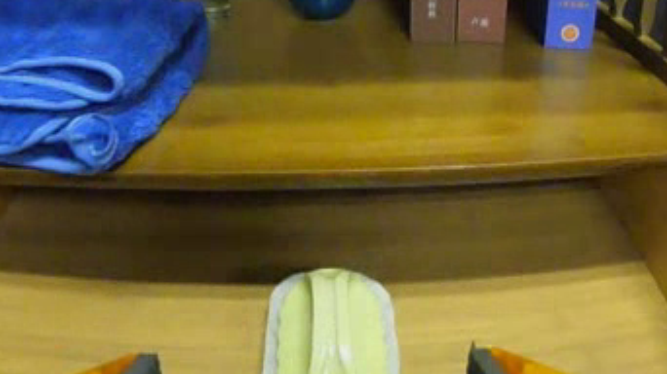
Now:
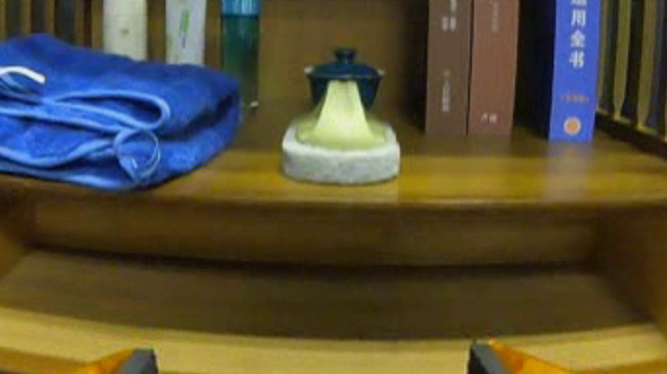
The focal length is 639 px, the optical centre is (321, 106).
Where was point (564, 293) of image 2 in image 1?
[561, 216]
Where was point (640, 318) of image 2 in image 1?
[636, 253]
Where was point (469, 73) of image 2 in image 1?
out of view
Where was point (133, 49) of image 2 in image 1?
out of view
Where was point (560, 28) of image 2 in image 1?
out of view
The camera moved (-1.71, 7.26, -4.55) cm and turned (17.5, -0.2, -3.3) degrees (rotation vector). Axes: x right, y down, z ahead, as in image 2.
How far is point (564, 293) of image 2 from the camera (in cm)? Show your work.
Match in image 1: (561, 216)
Lens distortion: too large to triangulate
Depth ≈ 43.5 cm
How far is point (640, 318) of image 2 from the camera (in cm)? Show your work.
Match in image 1: (636, 253)
Lens distortion: too large to triangulate
Depth ≈ 38.3 cm
